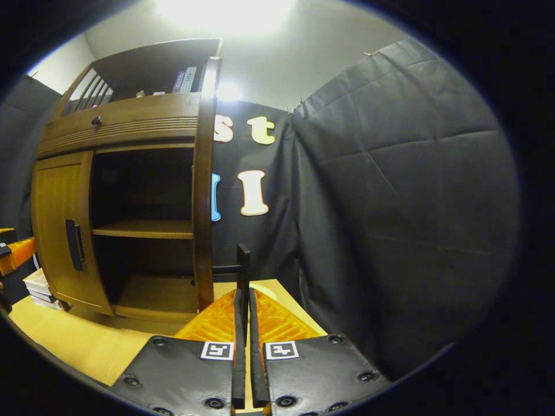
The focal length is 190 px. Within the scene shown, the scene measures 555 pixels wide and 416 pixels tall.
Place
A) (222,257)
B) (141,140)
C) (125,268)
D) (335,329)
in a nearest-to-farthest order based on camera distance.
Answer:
1. (141,140)
2. (125,268)
3. (335,329)
4. (222,257)

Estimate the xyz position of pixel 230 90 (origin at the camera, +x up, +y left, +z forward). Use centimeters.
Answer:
(109.0, 32.4, 119.1)

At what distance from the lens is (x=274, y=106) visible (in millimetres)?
1349

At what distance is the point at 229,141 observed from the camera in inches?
46.26

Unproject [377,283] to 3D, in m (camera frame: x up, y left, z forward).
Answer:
(-0.331, -0.416, 0.610)

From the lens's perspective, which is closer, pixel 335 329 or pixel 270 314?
pixel 270 314

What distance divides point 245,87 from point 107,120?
52.59 inches

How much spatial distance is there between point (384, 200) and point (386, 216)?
65 mm

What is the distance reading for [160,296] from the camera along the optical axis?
446 millimetres

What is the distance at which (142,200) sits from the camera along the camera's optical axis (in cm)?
57.0

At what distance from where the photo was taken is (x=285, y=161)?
1317 mm

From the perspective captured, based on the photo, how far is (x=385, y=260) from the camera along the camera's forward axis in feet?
1.918

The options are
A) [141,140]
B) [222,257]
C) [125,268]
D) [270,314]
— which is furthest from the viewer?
[222,257]

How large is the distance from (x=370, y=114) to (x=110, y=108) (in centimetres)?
90.6

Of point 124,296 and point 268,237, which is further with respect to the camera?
point 268,237

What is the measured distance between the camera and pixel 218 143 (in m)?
1.143

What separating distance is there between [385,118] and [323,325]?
3.859 ft

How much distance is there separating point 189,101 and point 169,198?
0.430 metres

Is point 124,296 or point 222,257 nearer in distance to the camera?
point 124,296

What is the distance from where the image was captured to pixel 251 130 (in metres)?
1.248

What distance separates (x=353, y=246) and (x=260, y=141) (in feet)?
3.261

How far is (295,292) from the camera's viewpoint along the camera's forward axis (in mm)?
1127

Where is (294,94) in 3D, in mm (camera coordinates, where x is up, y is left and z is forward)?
(1080, -196, 1298)
